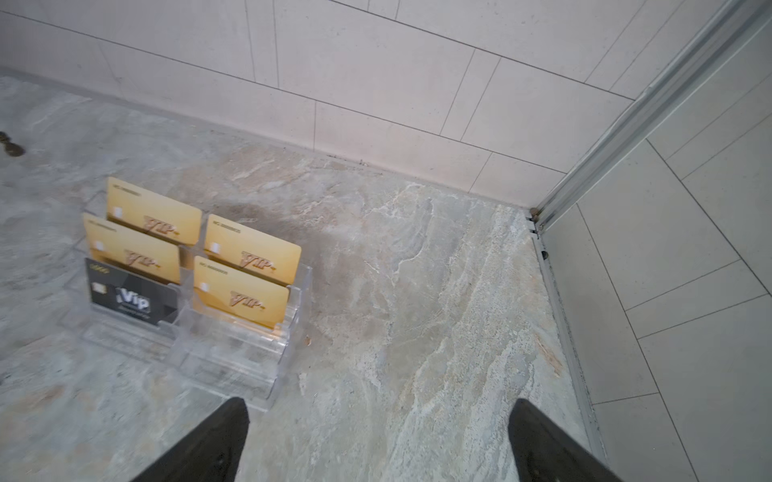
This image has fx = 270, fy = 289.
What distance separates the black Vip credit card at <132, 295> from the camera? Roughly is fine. approx. 25 centimeters
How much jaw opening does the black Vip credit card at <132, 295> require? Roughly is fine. approx. 4 centimeters
